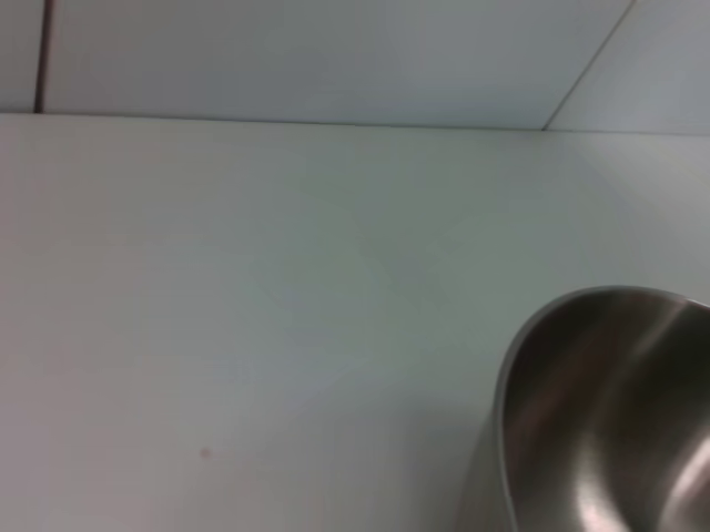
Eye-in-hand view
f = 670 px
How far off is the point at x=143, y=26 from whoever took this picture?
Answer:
34.5 centimeters
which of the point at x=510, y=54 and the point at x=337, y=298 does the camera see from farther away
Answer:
the point at x=510, y=54
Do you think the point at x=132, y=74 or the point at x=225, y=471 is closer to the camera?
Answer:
the point at x=225, y=471
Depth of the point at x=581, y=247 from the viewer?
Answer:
46.2 centimeters
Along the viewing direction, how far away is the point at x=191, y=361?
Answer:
28.4 centimeters
